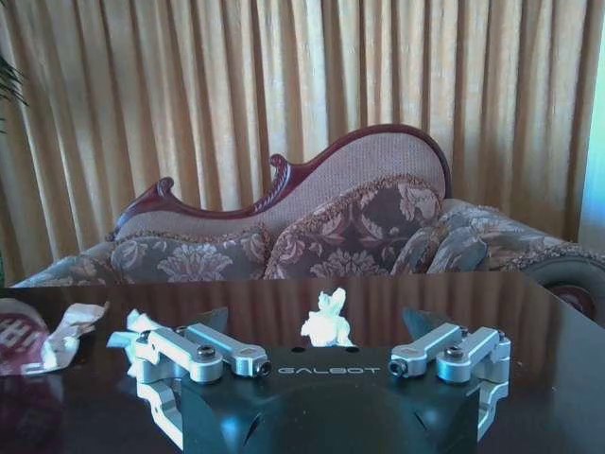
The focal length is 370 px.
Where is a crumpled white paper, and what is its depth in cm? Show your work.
Pixel: (328, 320)
Edges: (304, 323), (343, 317)
Size in the image = sqrt((343 - 304)^2 + (323 - 317)^2) = 39 px
Real size ≈ 4.7 cm
Distance = focal length * real size / size in the image = 370 * 4.7 / 39 = 44.6 cm
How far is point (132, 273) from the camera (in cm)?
157.7
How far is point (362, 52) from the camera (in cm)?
215.9
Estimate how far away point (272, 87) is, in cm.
218.5
